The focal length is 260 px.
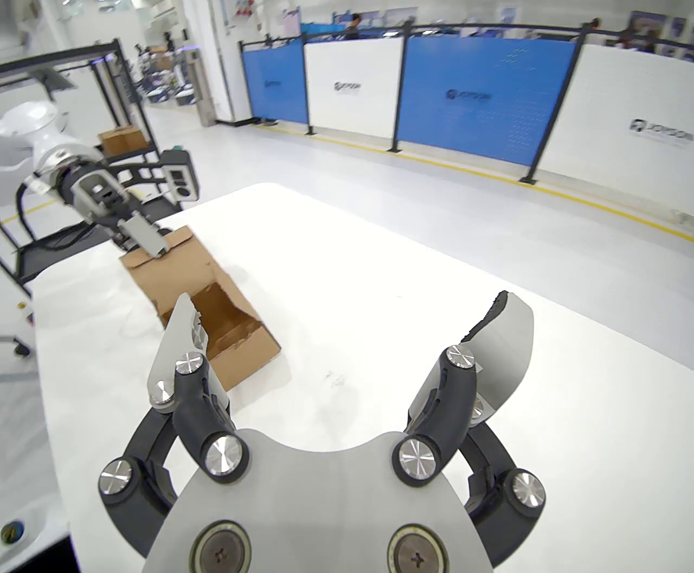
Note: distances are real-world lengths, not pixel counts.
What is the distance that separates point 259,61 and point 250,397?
14.358 feet

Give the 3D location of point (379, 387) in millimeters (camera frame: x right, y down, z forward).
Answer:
(60, 118, 303)

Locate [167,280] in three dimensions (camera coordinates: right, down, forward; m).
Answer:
(-0.171, -0.006, 0.280)

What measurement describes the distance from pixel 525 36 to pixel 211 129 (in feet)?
13.28

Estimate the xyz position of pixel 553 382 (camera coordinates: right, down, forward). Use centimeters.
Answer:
(26.8, 11.3, 28.6)

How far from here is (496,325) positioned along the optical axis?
77 mm

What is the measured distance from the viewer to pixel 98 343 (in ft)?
1.22

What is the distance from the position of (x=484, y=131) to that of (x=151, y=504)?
2877mm

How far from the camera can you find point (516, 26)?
164.5 cm

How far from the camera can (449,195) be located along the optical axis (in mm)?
1966

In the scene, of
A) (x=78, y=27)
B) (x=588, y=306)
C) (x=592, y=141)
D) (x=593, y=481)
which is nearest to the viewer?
(x=593, y=481)

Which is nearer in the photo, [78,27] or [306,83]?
[306,83]

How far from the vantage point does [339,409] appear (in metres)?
0.29

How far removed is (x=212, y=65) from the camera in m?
3.42

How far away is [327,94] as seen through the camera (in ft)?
9.58

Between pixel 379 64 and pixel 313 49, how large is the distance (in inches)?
34.24

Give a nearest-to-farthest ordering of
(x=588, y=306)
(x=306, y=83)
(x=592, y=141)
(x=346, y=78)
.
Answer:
(x=588, y=306) < (x=592, y=141) < (x=346, y=78) < (x=306, y=83)

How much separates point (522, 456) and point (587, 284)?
1.53 m

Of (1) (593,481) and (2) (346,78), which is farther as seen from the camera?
(2) (346,78)

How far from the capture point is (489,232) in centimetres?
158.6

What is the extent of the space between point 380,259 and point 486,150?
247.0cm

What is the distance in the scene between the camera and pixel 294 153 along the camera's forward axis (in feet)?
9.45

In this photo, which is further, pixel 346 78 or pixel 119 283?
pixel 346 78
